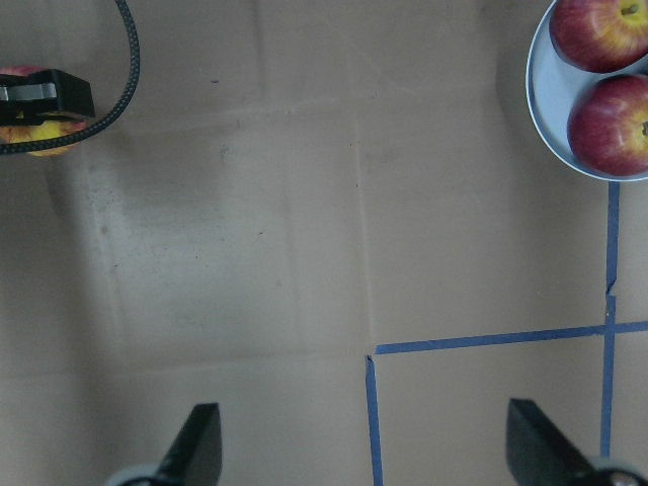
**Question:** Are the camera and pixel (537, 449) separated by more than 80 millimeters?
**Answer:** Yes

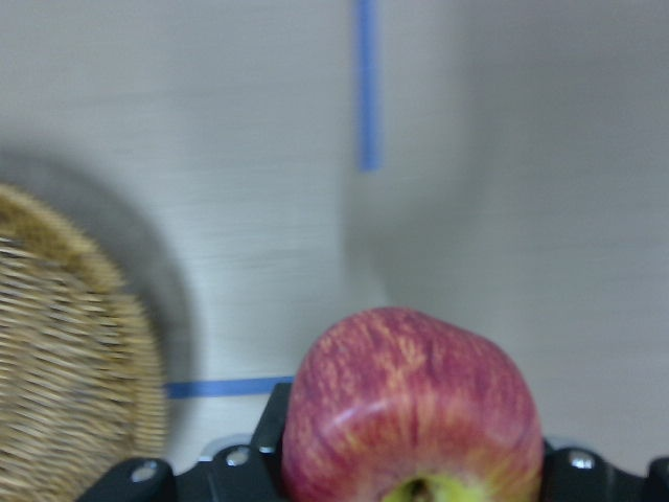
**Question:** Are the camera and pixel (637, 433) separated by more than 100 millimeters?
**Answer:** Yes

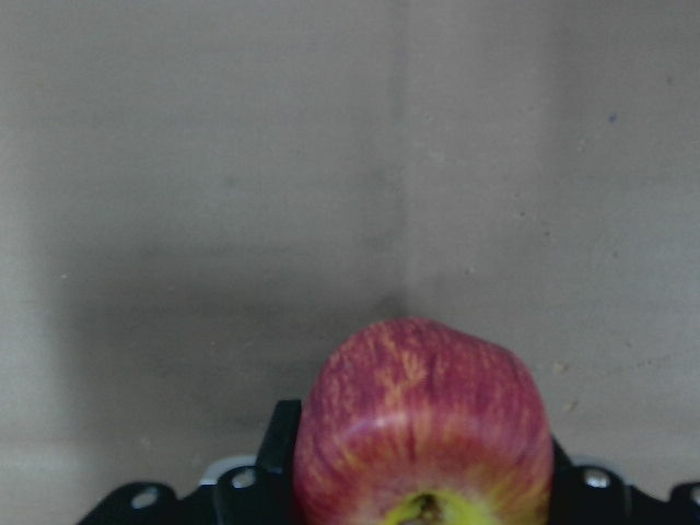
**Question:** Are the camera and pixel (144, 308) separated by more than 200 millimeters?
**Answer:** No

